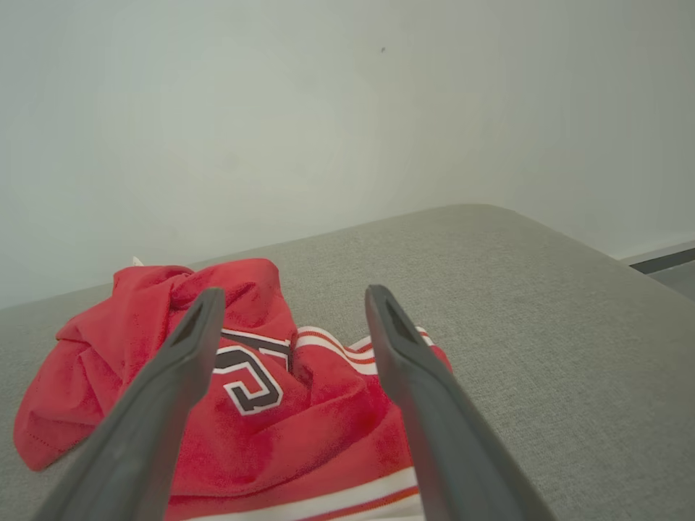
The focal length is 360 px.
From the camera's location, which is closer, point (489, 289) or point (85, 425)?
point (85, 425)

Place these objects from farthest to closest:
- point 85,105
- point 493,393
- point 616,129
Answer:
1. point 616,129
2. point 85,105
3. point 493,393

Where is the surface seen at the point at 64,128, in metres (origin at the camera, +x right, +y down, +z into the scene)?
(-0.415, -0.196, 0.484)

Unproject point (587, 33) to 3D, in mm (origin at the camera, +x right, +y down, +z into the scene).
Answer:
(378, -358, 610)

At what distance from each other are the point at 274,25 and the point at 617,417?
576 mm

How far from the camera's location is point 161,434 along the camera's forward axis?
2.45 inches

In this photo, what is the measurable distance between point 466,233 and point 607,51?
47.0 centimetres

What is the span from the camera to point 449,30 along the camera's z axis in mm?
565

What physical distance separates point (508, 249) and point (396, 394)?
333mm

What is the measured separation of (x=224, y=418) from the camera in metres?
0.150

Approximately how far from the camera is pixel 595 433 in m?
0.191

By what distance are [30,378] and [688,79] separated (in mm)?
1051

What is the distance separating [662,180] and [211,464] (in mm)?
943

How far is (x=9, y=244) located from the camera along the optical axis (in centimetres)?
51.9

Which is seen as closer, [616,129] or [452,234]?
[452,234]

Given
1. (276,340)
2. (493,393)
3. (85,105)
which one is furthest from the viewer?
(85,105)

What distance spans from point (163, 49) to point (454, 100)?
0.443 metres

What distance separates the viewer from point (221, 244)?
1.990ft

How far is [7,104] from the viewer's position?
45.5 cm

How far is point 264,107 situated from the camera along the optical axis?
54.4cm

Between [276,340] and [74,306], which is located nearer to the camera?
[276,340]

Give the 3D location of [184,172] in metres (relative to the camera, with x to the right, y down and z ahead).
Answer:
(-0.258, -0.141, 0.550)

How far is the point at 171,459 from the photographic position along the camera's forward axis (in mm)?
66
